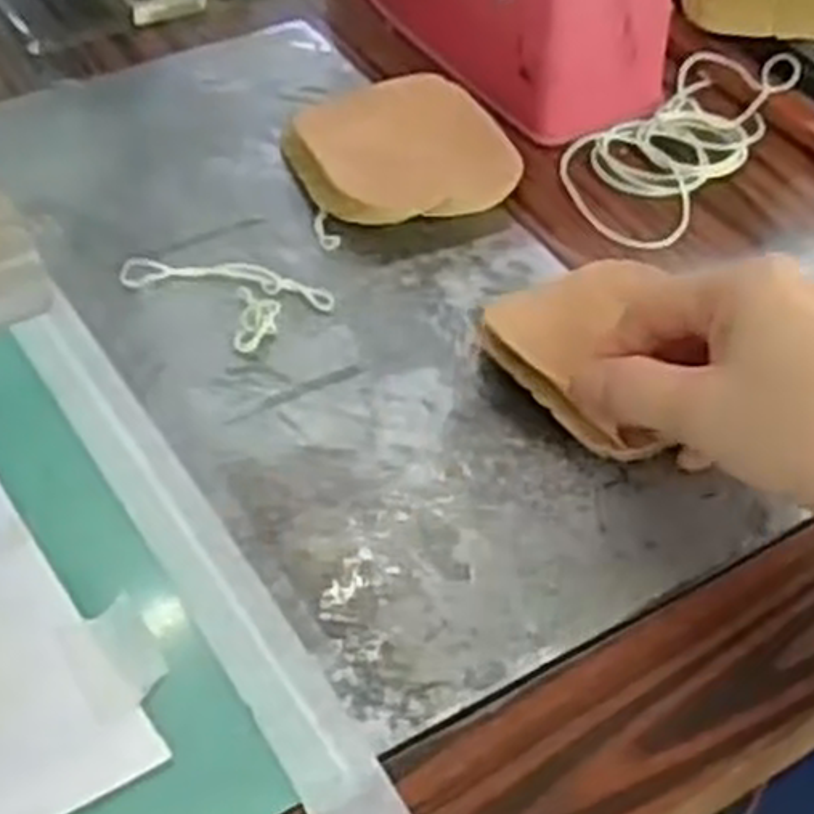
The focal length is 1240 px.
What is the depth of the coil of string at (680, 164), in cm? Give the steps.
Endpoints: (585, 222), (799, 59)
Real span ≈ 11.6 cm
Apparent span = √((799 - 585)² + (222 - 59)²) = 269 px
Depth = focal length · real span / apparent span = 1240 · 11.6 / 269 = 53.5 cm
